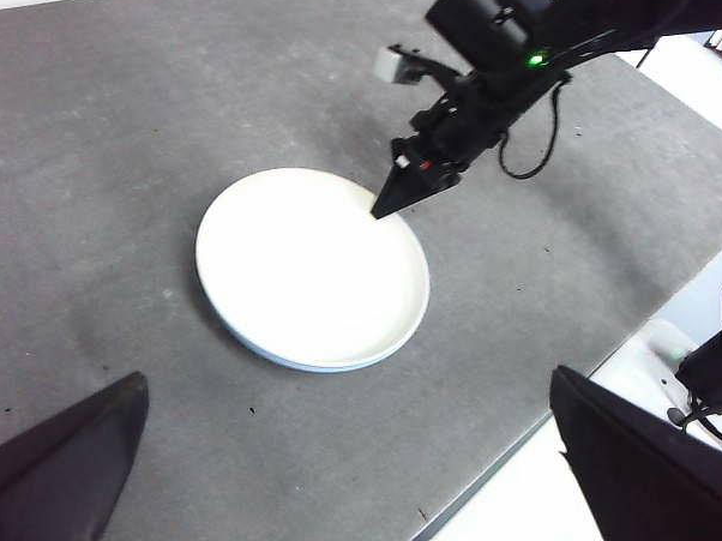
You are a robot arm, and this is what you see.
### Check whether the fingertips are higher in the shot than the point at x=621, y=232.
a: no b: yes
a

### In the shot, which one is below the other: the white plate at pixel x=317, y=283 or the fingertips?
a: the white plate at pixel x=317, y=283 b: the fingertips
b

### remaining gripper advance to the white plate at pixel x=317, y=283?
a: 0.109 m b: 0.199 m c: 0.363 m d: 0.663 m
c

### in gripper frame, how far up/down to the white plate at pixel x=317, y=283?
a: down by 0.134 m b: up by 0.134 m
a

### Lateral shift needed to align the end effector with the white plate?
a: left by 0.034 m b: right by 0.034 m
a

